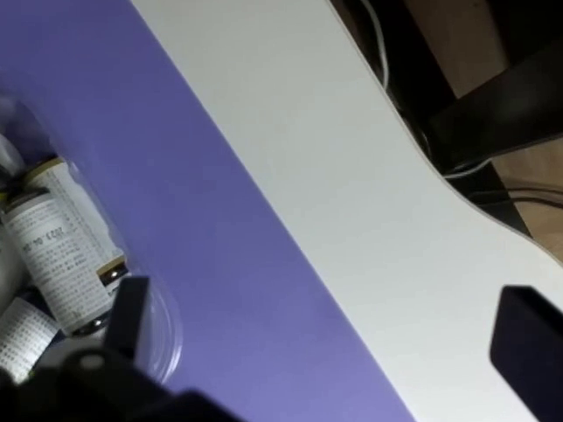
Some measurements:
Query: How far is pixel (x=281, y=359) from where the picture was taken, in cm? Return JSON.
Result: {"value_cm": 30.5}
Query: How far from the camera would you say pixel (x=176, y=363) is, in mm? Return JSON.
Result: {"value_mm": 303}
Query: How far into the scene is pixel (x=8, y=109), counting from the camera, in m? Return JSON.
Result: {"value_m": 0.303}
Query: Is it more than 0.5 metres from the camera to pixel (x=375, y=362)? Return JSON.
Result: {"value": false}
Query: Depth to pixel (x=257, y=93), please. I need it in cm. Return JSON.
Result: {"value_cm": 30.8}
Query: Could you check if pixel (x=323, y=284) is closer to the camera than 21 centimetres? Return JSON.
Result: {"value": false}
